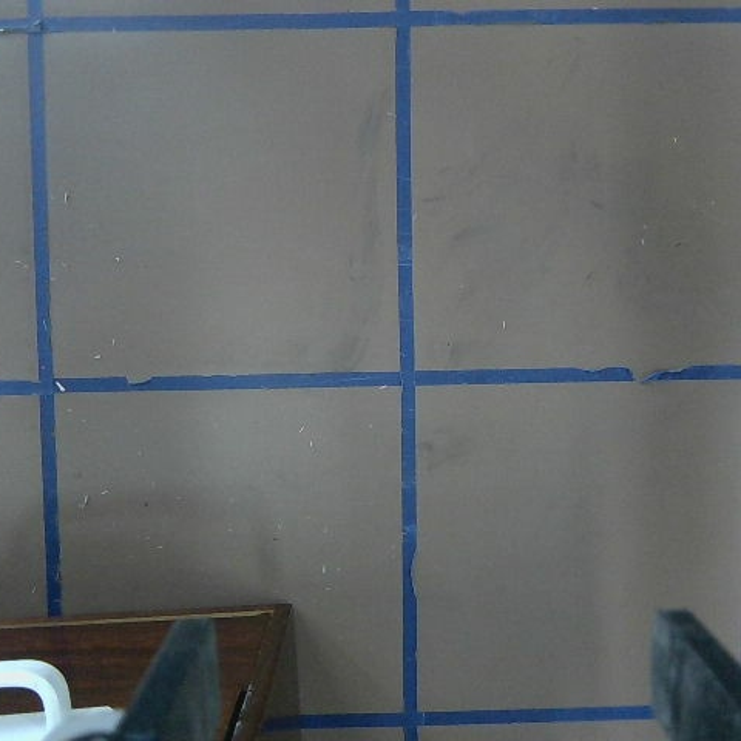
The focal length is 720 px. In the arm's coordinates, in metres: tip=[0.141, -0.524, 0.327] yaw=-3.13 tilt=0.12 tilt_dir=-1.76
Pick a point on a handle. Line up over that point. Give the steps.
Handle: at (34, 675)
Where the gripper would land: (387, 462)
Offset right in the image ~ -0.178 m
Offset up in the image ~ -0.084 m
Image right, in the arm's axes = (cos(yaw), sin(yaw)) = (cos(-3.13), sin(-3.13)) = (-1.000, -0.012)
Image up, in the arm's axes = (-sin(yaw), cos(yaw)) = (0.012, -1.000)
Move = offset right * image right + offset up * image up = -0.178 * (-1.000, -0.012) + (-0.084) * (0.012, -1.000) = (0.177, 0.086) m
Goal = tip + move = (0.141, -0.524) + (0.177, 0.086) = (0.318, -0.438) m
Distance to move = sqrt(0.177**2 + 0.086**2) = 0.197 m
Lined up to begin with (within 0.02 m)? 0.197 >= 0.02, so no
